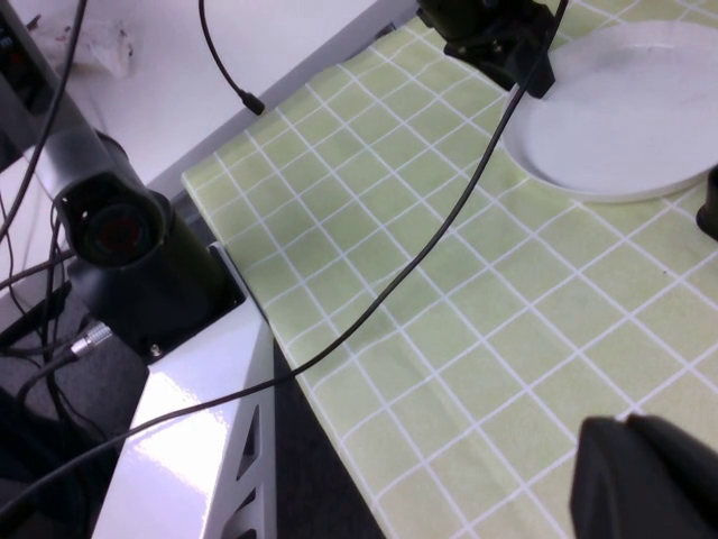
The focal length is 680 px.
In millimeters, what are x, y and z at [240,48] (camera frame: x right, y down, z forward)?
(-132, -267, 777)

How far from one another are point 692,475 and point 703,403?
313mm

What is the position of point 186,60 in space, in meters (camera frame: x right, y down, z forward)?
(-0.203, -0.266, 0.814)

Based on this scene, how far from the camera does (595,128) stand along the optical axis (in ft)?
1.700

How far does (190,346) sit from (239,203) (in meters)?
0.153

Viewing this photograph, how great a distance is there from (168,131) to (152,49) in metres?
0.187

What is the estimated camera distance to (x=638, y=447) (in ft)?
0.336

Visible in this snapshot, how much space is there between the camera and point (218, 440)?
0.495 meters

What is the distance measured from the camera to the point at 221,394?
50.9cm

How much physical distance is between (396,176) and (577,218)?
0.524 feet

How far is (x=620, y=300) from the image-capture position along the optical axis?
420 mm

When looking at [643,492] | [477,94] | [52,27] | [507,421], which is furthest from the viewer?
[52,27]

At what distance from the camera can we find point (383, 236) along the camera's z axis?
0.535m

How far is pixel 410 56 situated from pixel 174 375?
14.45 inches

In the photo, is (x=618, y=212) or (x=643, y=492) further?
(x=618, y=212)

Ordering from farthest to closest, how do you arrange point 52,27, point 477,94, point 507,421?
point 52,27, point 477,94, point 507,421

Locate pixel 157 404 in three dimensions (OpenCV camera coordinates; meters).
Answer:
(-0.153, 0.093, 0.525)

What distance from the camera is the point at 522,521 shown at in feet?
1.222

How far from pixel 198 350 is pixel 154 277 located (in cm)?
8.8

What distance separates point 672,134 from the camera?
48.7cm

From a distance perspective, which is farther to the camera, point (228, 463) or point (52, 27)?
point (52, 27)

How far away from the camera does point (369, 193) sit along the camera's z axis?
56.9 cm

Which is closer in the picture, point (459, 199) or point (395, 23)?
point (459, 199)
